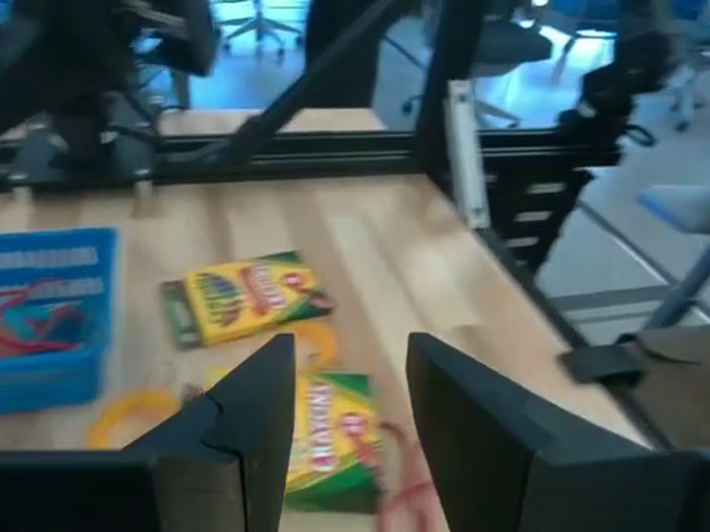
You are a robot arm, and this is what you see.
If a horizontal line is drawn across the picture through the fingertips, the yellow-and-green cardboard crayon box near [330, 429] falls below it.
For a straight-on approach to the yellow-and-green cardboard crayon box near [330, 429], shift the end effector 0.001 meters left and 0.114 meters down.
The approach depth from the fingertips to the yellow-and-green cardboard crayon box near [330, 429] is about 0.117 meters.
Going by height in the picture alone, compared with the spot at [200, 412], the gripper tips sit higher.
